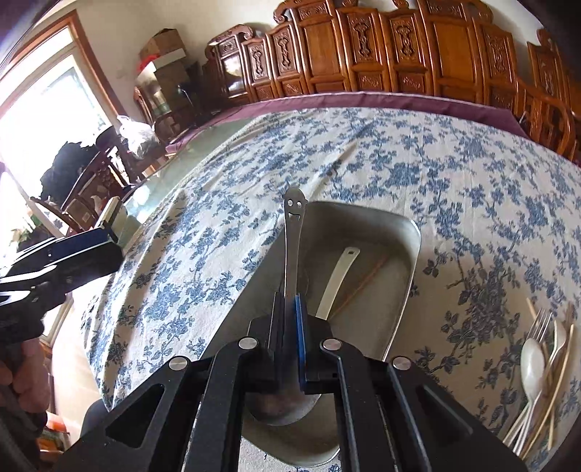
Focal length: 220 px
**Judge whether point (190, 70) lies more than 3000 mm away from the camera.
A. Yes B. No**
B. No

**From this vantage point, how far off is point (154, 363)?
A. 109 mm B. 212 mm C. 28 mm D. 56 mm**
B. 212 mm

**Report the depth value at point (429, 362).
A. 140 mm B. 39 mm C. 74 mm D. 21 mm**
A. 140 mm

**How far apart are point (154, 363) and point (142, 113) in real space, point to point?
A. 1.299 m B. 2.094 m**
B. 2.094 m

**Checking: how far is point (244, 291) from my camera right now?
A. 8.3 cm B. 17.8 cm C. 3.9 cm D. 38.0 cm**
B. 17.8 cm

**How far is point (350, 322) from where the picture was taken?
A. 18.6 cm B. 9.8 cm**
A. 18.6 cm

